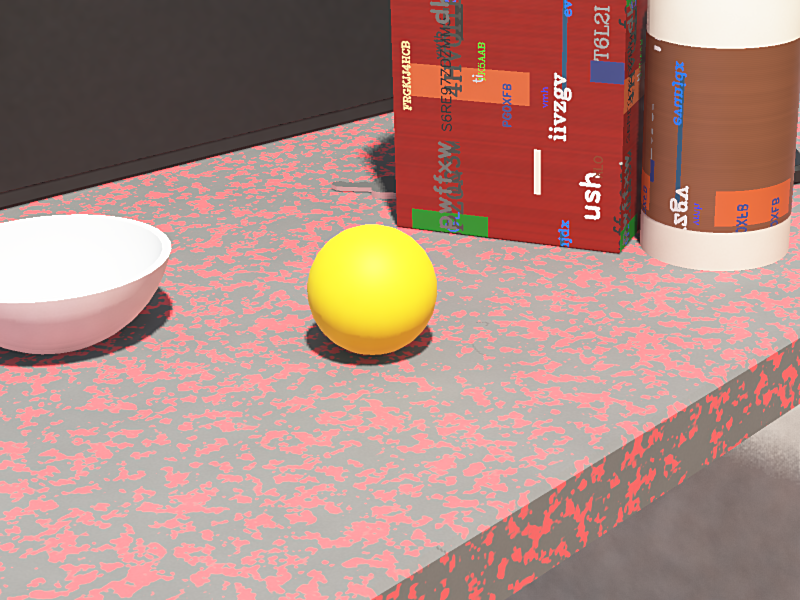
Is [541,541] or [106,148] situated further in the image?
[106,148]

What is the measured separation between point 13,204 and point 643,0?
0.904 feet

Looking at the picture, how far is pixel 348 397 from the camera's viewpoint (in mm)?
513

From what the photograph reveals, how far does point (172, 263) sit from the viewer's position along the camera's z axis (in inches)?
24.58

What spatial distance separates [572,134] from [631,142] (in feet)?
0.08

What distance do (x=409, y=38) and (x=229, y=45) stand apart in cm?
13.4

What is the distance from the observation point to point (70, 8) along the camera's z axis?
67.0cm

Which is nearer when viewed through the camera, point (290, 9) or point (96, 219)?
point (96, 219)

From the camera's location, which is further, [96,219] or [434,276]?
[96,219]

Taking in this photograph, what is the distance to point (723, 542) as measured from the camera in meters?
1.32

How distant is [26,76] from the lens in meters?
0.67

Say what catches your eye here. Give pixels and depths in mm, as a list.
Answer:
- ball [372, 289]: 516 mm

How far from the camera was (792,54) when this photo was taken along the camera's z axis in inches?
22.83

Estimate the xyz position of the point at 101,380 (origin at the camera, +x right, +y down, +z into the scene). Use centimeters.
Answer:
(-9.7, 2.6, 52.9)

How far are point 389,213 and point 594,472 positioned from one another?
0.22 metres

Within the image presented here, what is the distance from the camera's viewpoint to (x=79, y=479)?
0.47 metres

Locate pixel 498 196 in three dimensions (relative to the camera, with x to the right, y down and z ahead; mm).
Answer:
(38, -40, 631)

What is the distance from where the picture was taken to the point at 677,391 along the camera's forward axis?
1.674 feet
